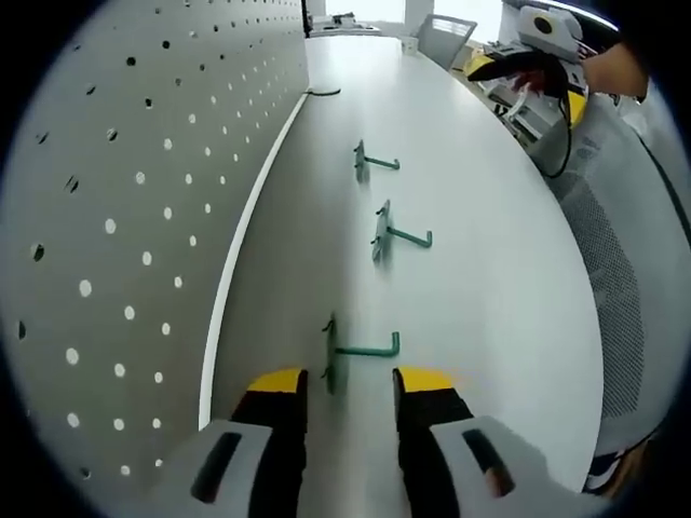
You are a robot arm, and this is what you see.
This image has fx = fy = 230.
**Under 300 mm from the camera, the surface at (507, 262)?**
yes

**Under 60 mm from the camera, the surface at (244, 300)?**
no

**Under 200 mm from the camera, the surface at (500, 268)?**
yes

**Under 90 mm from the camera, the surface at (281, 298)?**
no

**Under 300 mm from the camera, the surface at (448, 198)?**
yes

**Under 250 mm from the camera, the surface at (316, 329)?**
yes

